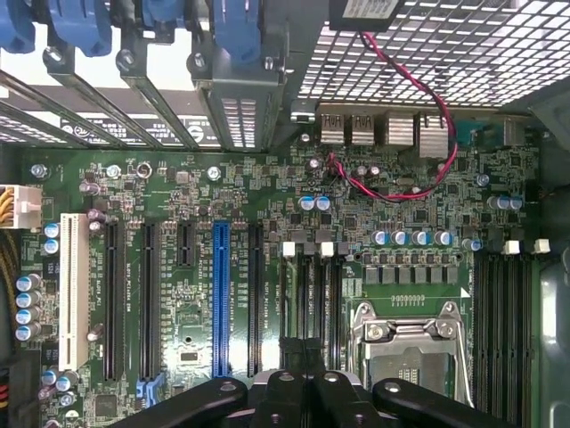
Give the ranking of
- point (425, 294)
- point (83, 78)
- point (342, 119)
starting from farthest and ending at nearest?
point (425, 294)
point (342, 119)
point (83, 78)

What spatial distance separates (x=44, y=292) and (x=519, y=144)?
29.0 cm

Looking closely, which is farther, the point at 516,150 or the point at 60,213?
the point at 516,150

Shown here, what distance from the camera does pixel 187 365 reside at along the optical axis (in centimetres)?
20.9

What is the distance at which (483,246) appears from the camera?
22.3 centimetres

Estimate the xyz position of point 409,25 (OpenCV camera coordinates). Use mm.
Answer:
(39, -60, 109)

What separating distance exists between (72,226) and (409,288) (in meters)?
0.202

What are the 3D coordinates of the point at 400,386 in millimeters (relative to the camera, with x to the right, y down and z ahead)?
(31, 46, 94)

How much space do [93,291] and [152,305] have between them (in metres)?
0.035

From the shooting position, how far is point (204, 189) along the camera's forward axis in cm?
21.1

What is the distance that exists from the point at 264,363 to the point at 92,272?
0.116m

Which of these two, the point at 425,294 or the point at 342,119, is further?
the point at 425,294

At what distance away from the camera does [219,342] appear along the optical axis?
206 millimetres

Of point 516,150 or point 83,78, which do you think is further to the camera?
point 516,150

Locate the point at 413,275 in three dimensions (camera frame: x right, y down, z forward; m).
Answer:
(0.081, 0.036, 0.218)

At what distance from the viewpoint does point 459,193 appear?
0.225 meters

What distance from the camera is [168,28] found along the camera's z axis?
0.101 meters

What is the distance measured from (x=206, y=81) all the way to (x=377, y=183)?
14.2cm

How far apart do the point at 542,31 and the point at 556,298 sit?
183 millimetres

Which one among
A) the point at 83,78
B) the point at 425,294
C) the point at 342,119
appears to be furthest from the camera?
the point at 425,294

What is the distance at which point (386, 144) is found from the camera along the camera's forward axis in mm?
196

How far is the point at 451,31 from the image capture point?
0.368 feet

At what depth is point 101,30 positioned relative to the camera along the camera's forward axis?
0.093 metres
